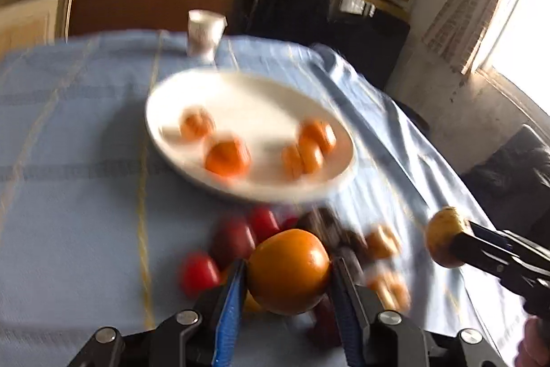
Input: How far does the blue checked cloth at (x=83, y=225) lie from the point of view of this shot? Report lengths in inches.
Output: 7.4 inches
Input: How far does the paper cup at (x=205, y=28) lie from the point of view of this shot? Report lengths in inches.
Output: 16.2 inches
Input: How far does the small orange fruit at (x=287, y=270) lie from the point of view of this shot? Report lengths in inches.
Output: 4.4 inches
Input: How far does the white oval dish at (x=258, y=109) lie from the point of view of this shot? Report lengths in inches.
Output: 15.1 inches
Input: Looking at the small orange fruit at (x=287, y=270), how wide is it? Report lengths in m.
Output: 0.038 metres
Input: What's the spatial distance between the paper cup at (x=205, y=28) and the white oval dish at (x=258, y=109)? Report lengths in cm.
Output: 20.6 centimetres
